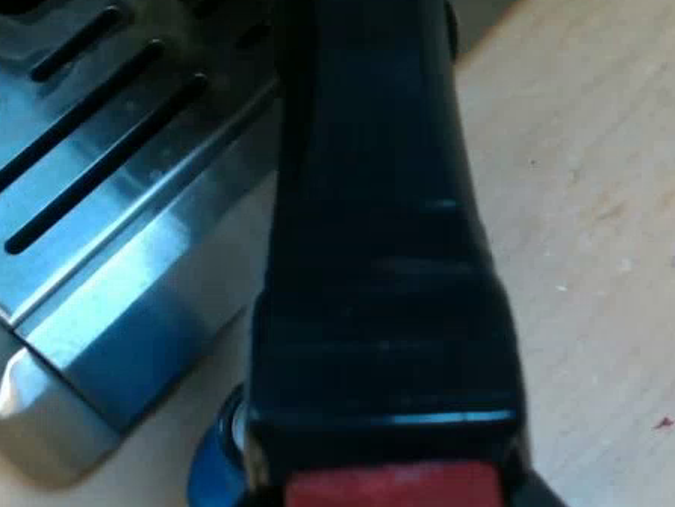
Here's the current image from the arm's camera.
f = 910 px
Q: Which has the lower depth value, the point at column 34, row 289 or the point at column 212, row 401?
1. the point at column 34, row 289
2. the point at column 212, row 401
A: 1
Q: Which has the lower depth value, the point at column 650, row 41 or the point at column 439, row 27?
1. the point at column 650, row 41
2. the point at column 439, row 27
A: 2
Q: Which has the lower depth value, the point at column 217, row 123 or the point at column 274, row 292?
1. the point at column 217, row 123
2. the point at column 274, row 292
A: 2
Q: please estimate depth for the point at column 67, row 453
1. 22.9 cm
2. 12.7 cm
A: 1
